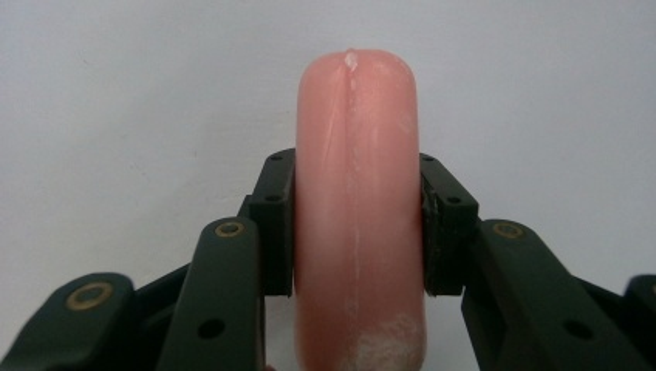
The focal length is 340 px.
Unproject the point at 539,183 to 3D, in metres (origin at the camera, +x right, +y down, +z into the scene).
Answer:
(0.085, -0.001, 0.134)

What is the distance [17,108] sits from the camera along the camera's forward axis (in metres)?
0.125

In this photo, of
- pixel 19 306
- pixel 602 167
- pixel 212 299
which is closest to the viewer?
pixel 212 299

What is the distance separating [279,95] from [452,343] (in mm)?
114

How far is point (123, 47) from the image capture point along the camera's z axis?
0.131 meters

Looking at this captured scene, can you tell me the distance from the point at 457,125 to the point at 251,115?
8.2 centimetres

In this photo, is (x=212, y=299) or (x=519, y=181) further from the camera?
(x=519, y=181)

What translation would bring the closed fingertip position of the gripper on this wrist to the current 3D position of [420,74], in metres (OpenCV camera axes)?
(0.033, -0.041, 0.030)

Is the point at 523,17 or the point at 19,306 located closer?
the point at 19,306

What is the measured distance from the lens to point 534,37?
0.470ft

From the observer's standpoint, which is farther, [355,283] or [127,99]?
[127,99]

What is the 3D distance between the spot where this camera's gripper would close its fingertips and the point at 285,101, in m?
0.043

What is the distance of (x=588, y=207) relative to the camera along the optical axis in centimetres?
13.4

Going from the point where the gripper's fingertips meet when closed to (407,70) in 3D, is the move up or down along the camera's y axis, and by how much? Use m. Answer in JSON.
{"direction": "up", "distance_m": 0.021}

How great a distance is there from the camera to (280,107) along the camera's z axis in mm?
131

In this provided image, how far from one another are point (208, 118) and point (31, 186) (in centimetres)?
6.7

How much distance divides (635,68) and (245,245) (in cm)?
17.9

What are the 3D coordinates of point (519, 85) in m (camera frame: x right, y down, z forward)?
(0.080, -0.042, 0.140)

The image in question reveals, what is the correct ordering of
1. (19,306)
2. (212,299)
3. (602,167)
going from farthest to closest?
(602,167) → (19,306) → (212,299)

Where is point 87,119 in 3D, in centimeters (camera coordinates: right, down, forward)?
(-9.1, -2.5, 12.6)

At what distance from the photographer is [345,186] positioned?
0.220ft

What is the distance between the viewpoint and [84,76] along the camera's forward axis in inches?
5.04

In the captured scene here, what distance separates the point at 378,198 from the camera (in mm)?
67

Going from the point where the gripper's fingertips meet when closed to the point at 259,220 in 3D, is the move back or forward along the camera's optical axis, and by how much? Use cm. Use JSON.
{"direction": "back", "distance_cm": 3.2}

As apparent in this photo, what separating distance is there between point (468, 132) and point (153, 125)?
12.3 centimetres

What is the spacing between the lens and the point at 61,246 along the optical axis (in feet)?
0.388

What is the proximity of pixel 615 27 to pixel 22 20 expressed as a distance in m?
0.245
